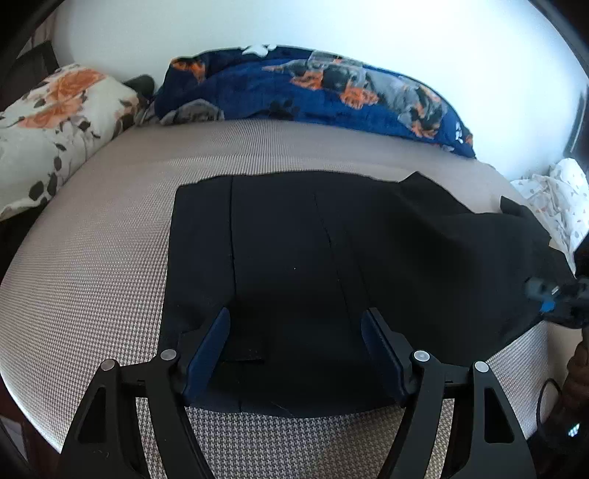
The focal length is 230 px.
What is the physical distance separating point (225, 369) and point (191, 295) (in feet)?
0.173

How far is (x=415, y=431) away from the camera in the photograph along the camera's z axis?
0.041 metres

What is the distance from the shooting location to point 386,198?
0.721 ft

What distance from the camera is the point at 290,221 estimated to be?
0.614 ft

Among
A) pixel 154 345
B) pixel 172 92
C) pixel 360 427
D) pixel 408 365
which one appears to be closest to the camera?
pixel 408 365

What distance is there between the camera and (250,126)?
1.292ft

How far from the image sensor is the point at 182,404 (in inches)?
2.20

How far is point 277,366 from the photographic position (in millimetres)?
117

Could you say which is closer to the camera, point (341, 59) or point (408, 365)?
point (408, 365)

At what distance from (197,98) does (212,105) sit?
0.132ft

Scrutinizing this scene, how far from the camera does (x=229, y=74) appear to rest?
371 millimetres

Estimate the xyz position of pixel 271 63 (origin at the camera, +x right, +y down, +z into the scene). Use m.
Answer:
(-0.051, -0.426, 0.390)

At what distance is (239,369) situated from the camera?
0.373 ft

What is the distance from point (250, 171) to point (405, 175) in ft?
0.804

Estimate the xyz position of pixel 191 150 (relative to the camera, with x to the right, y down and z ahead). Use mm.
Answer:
(-163, -161, 315)

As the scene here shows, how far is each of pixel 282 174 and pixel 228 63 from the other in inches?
15.92

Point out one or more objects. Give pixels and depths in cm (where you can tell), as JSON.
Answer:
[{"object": "pants", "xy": [295, 265], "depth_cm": 16.1}, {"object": "bed", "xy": [92, 258]}]

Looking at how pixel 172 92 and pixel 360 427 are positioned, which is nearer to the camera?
pixel 360 427
